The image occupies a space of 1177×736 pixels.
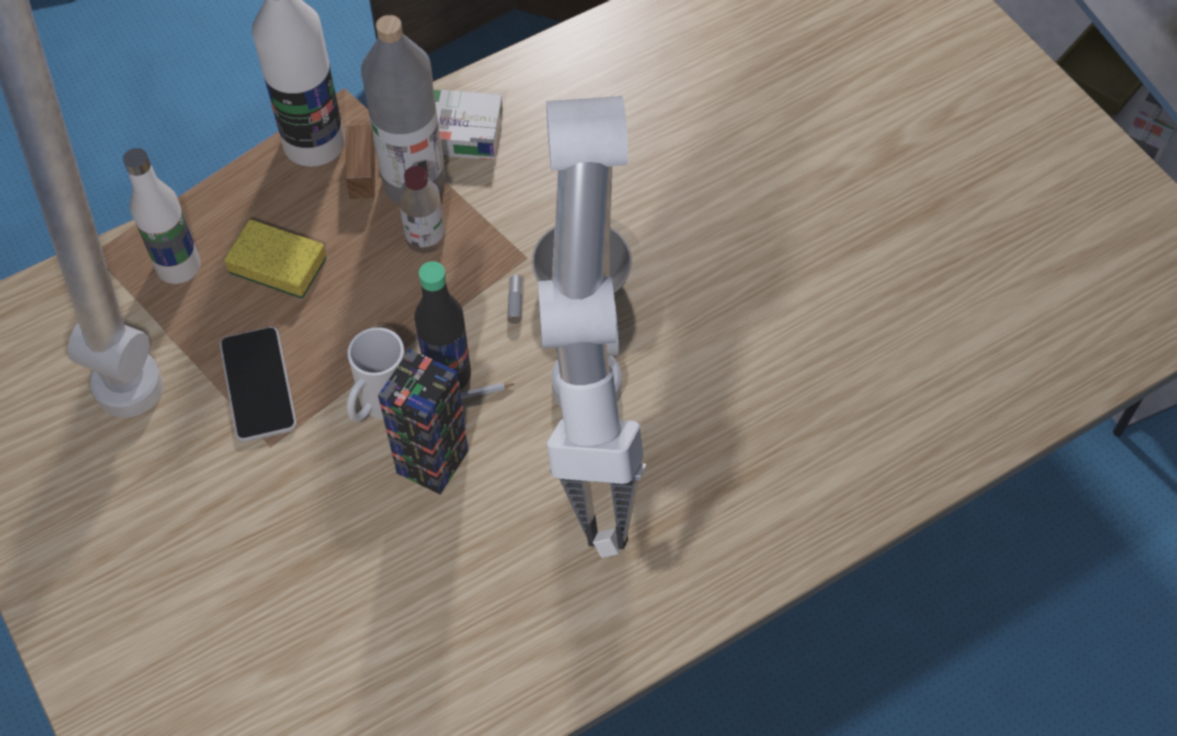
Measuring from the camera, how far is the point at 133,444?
6.548 ft

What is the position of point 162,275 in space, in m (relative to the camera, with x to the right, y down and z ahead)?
(-0.565, -0.123, 2.109)

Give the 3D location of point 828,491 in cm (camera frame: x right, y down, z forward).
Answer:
(29.5, 15.2, 195.7)

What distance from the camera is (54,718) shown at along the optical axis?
181.6 cm

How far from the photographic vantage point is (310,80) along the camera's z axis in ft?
6.807

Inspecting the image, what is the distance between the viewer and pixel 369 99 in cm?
201.7

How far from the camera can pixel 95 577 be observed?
1904 millimetres

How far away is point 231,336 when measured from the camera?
2.066m

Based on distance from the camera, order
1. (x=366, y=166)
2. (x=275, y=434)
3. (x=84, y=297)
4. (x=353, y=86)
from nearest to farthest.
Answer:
(x=84, y=297)
(x=275, y=434)
(x=366, y=166)
(x=353, y=86)

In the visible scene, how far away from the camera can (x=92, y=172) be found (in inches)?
125.05

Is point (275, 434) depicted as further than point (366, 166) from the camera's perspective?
No

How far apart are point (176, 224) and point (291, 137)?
228 mm

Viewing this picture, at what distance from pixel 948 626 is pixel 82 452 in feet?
4.771

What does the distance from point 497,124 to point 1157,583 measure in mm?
1395

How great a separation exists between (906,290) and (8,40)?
1157 millimetres

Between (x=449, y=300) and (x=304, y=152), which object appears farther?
(x=304, y=152)

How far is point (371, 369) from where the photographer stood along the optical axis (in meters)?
2.022
